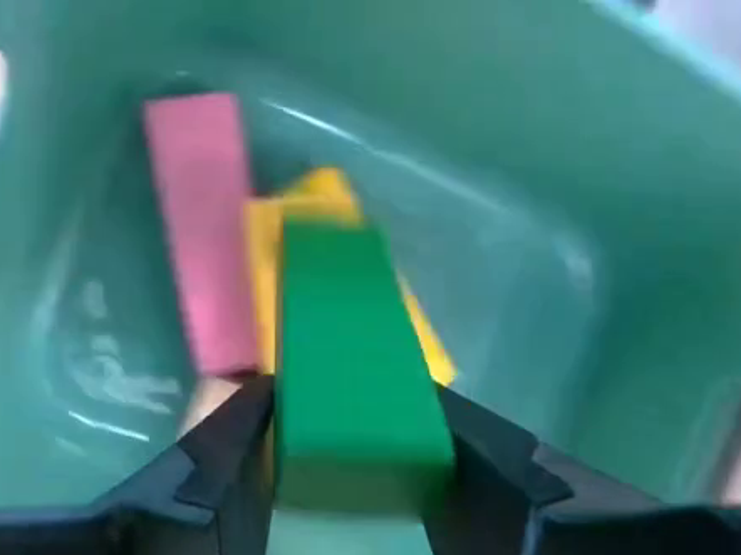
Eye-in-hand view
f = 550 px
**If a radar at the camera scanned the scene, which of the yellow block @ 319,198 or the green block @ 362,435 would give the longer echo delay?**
the yellow block

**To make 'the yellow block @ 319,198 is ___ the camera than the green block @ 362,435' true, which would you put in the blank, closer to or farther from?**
farther from

